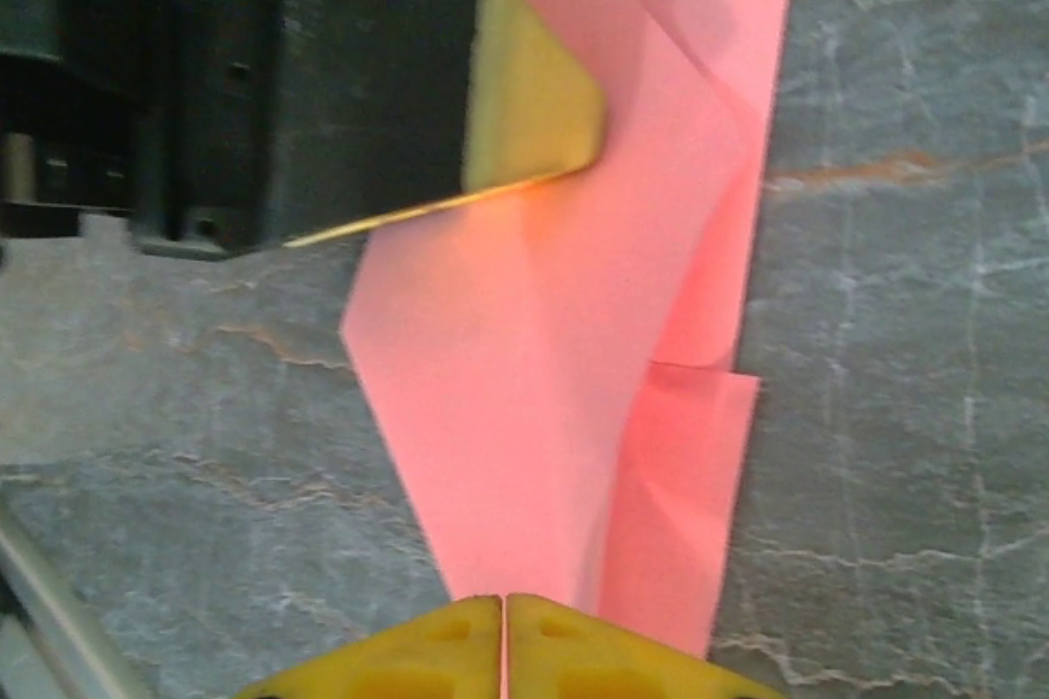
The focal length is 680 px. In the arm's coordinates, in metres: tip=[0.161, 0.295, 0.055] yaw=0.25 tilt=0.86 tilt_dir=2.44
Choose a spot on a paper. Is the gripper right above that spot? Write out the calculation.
Paper: at (515, 323)
Going straight down, the gripper lands at: (629, 598)
Error right in the image: about -0.024 m
Error up in the image: about 0.058 m
Image right, in the arm's axes = (cos(yaw), sin(yaw)) = (cos(0.25), sin(0.25)) = (0.969, 0.247)
Image up, in the arm's axes = (-sin(yaw), cos(yaw)) = (-0.247, 0.969)
Move = error right * image right + error up * image up = -0.024 * (0.969, 0.247) + 0.058 * (-0.247, 0.969) = (-0.038, 0.050) m
New position = tip + move = (0.161, 0.295) + (-0.038, 0.050) = (0.123, 0.345) m
Distance to move = sqrt((-0.038)^2 + 0.050^2) = 0.063 m
Lined up (within 0.02 m)? 0.063 >= 0.02, so no
